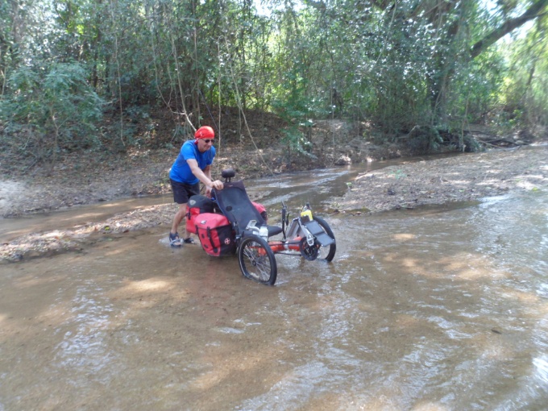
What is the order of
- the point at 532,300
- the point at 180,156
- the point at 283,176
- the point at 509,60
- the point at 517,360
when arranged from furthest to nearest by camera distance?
1. the point at 509,60
2. the point at 283,176
3. the point at 180,156
4. the point at 532,300
5. the point at 517,360

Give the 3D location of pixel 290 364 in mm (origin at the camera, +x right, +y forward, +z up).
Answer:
(118, 2771, -1136)

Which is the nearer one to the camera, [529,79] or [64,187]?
[64,187]

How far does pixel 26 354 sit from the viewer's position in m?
3.00

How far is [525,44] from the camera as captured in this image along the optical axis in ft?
46.0

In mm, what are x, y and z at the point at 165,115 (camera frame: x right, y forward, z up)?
(-4338, 15547, 3596)

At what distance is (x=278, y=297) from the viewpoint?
388 cm

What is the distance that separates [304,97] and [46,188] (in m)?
8.23

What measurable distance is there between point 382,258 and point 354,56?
9.23m

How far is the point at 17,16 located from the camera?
10.2m

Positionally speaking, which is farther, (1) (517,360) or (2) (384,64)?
(2) (384,64)

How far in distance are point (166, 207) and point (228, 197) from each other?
3.67 meters

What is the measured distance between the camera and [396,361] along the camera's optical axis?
9.01 feet

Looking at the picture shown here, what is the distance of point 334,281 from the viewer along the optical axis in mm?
4152

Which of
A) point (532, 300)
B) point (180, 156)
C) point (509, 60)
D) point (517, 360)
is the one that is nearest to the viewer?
point (517, 360)

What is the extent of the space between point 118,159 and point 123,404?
11.8 m

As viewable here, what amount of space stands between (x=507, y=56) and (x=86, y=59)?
15774 millimetres

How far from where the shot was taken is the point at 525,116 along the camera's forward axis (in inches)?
773

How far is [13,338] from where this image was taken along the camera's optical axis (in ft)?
10.7

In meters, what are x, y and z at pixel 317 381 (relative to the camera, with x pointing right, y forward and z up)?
(0.29, 2.59, -1.17)

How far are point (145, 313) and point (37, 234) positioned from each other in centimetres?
407

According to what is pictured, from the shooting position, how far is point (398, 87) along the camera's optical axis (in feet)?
49.4

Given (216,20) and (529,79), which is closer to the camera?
(216,20)
